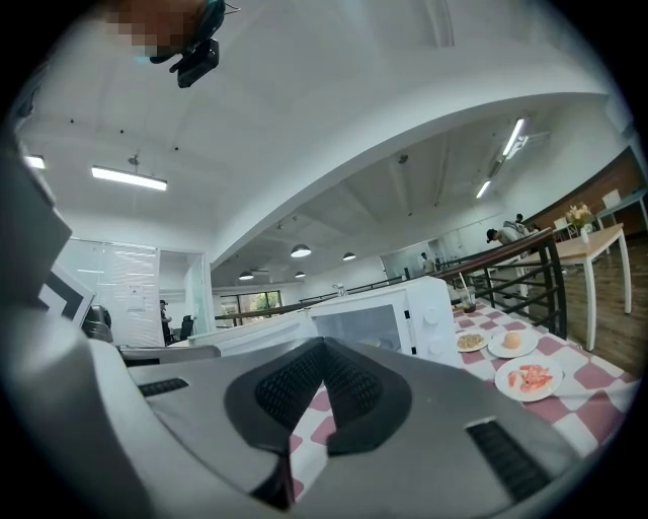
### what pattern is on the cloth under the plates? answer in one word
checkered

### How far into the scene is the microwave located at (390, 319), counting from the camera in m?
0.59 metres

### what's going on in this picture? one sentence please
a gray and black gripper is held over a checkered cloth with a white microwave-like box and some plates of food, in a big white room with railings and a few people in the background.

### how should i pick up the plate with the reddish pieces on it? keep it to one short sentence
grip it by the rim and keep it level so the pieces don't slide off.

